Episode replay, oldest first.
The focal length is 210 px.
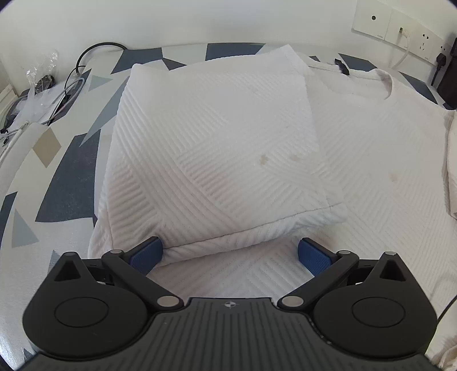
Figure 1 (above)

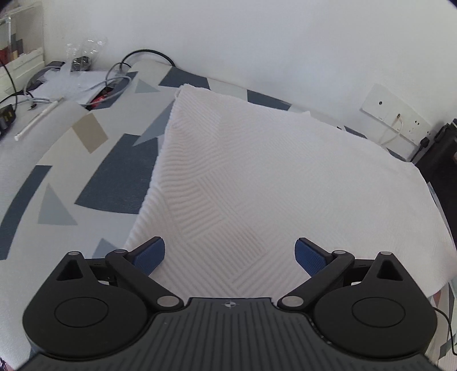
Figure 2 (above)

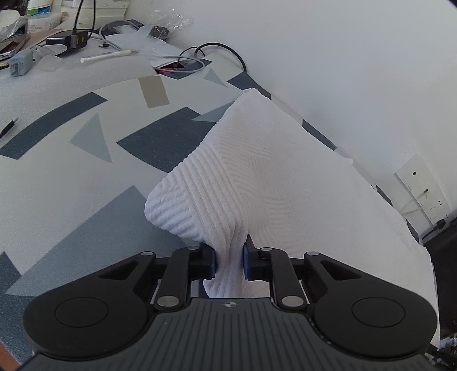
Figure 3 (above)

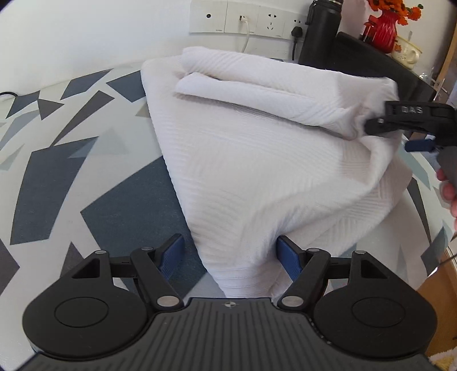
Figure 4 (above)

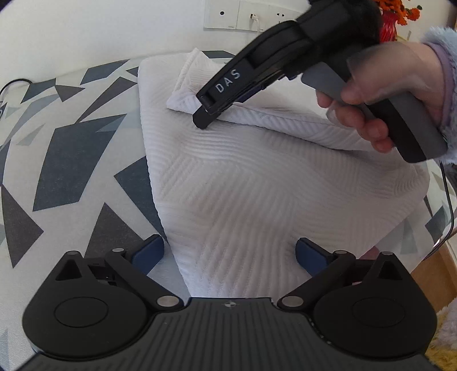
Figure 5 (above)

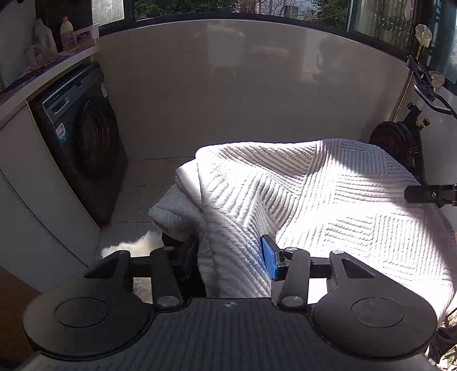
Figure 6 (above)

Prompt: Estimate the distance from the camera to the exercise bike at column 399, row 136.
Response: ~106.3 cm

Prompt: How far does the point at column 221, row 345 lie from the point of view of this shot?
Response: ~4.3 cm

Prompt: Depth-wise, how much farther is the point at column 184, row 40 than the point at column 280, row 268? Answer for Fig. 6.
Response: ~91.9 cm

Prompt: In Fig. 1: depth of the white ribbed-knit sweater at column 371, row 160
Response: ~19.1 cm

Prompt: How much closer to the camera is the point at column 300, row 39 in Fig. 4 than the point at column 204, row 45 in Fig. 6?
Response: 57.0 cm

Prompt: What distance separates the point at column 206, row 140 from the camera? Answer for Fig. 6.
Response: ~156.4 cm

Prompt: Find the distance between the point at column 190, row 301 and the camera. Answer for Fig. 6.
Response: ~6.2 cm

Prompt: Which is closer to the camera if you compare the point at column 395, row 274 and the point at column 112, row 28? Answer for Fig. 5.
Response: The point at column 395, row 274

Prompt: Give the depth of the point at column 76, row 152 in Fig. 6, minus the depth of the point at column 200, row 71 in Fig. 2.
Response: 38.6 cm

